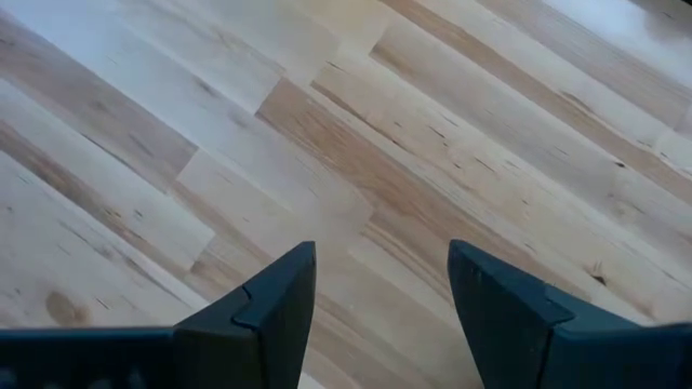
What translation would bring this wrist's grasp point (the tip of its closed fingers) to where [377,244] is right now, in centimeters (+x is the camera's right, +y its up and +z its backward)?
(0.8, -1.8, -15.4)

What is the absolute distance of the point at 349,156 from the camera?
27.0 centimetres

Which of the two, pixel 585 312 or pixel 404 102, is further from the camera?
pixel 404 102

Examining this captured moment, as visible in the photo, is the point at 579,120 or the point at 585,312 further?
the point at 579,120

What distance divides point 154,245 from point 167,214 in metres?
0.03

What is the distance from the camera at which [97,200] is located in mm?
263

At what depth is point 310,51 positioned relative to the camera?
27.8 centimetres

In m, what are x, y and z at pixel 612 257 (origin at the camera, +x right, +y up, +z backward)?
(0.197, -0.047, -0.264)

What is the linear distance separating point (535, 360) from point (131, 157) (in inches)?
11.57

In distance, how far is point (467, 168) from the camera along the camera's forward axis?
0.27 m

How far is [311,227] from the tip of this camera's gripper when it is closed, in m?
0.16

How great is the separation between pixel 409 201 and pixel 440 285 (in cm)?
6.7

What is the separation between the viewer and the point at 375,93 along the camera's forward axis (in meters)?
0.28

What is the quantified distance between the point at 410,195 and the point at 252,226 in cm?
12.1

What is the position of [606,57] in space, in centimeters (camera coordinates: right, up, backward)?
(20.4, 11.2, -28.0)

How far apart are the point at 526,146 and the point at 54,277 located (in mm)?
370

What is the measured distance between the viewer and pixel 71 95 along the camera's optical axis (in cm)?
27.1

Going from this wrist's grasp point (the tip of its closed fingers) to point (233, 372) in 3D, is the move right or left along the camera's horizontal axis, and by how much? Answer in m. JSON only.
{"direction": "left", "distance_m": 0.028}

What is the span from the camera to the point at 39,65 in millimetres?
273

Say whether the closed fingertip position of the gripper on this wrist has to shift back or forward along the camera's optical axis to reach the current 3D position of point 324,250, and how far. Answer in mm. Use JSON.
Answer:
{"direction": "forward", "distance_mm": 153}

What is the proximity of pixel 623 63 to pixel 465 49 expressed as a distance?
12.8 cm

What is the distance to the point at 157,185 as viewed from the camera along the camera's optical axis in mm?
265

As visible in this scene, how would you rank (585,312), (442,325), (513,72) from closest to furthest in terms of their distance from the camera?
(585,312) → (442,325) → (513,72)

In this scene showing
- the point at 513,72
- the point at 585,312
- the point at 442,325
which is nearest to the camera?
the point at 585,312

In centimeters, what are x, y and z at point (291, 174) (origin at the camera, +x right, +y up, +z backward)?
(-4.7, 1.6, -26.8)

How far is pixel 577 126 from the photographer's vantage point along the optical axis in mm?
274
